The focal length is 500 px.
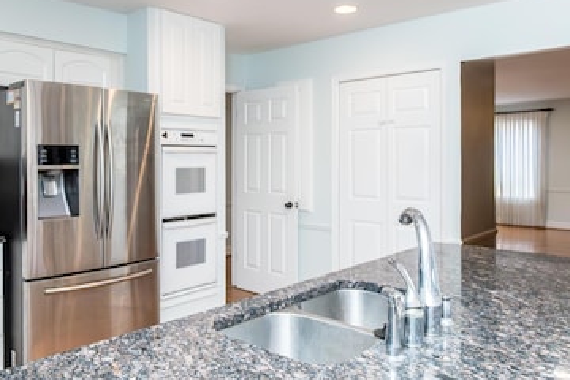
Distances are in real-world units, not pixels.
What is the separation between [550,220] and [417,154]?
6.98 meters

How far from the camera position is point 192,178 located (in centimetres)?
358

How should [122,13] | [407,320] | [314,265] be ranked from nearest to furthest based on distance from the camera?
[407,320]
[122,13]
[314,265]

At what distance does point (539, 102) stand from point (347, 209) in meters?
6.89

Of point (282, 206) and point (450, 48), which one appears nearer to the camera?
point (450, 48)

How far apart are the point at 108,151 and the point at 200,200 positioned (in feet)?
3.23

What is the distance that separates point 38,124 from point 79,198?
47 cm

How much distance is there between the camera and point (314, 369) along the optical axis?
1.02 meters

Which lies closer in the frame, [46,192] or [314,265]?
[46,192]

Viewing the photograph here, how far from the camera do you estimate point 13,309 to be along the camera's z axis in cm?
252

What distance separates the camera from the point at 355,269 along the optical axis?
2.03 m

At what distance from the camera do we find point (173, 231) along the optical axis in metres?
3.42

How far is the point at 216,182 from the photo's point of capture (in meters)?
3.79

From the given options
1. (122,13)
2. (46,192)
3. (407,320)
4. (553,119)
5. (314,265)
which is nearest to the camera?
(407,320)

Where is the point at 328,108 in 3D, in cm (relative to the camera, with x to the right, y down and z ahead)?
(36, -71, 436)

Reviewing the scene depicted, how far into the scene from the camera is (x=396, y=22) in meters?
3.92

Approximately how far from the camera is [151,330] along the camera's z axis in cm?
120

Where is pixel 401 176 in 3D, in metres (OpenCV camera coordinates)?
(0.87, -0.11, 4.00)

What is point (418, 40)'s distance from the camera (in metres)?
3.84

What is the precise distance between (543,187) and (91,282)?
903 centimetres

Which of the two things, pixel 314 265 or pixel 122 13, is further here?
pixel 314 265

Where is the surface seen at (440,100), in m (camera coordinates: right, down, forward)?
(1.10, -0.65, 3.77)

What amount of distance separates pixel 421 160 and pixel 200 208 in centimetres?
169
